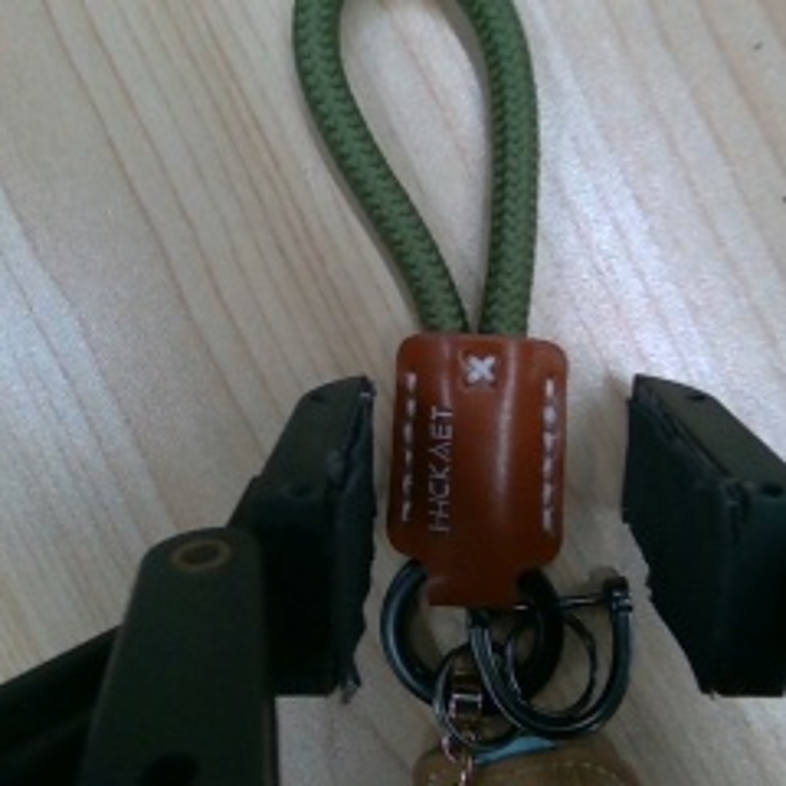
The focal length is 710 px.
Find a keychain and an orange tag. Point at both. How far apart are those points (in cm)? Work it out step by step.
Keychain: at (473, 522), depth ≈ 10.0 cm
Orange tag: at (483, 384), depth ≈ 9.9 cm
Gap across the image ≈ 1.9 cm
Depth gap = 10.0 - 9.9 = 0.1 cm
Distance = √(gap across the image² + depth gap²) = √(1.9² + 0.1²) = 1.9 cm
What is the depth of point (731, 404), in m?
0.111
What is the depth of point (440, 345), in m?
0.100
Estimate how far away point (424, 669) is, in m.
0.110
